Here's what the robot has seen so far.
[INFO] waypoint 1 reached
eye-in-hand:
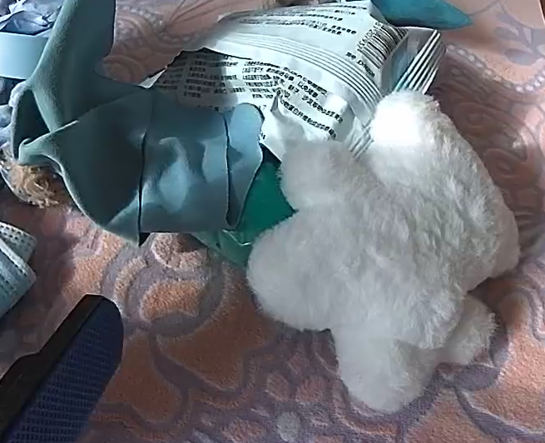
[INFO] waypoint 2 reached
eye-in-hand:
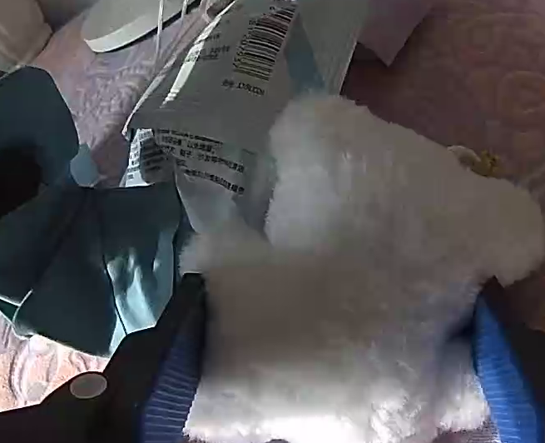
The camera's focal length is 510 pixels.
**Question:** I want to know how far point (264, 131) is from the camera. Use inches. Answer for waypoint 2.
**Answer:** 5.4

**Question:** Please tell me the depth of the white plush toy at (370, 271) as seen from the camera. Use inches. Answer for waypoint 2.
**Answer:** 4.1

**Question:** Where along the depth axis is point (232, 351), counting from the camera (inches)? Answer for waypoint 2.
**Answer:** 4.3

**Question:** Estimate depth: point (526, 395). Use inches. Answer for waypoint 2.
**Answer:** 2.9

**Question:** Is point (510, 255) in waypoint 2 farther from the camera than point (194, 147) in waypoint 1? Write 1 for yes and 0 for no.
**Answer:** 0

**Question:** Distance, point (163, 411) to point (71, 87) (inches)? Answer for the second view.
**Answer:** 13.1

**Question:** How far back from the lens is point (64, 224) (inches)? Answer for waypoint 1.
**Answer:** 7.8

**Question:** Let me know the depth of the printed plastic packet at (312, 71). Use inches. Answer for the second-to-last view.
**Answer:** 6.8

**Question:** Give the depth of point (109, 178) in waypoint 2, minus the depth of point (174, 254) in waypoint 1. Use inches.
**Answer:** 2.9

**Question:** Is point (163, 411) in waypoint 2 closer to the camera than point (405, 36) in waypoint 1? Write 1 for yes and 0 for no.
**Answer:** 1

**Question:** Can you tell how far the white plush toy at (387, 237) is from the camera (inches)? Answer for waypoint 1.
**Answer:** 5.3

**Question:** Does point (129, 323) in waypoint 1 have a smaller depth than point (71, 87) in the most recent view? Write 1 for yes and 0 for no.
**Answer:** 1

